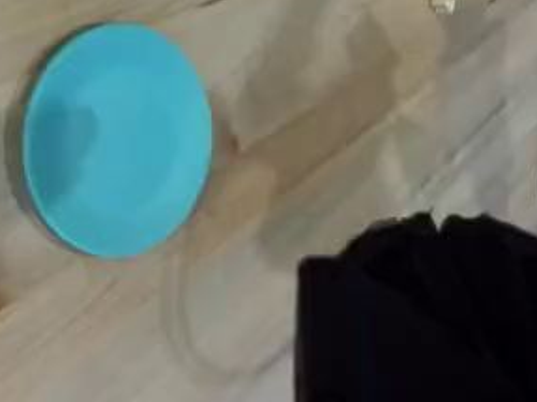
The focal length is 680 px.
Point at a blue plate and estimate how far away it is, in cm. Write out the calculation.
Position in the image: (118, 114)
Edge pixels: (116, 25), (116, 257)
Apparent size = 257 - 25 = 232 px
True size ≈ 11.4 cm
Depth = focal length * true size / apparent size = 680 * 11.4 / 232 = 33.4 cm
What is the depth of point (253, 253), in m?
0.438
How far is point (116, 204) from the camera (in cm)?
34.1
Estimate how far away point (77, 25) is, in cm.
31.7
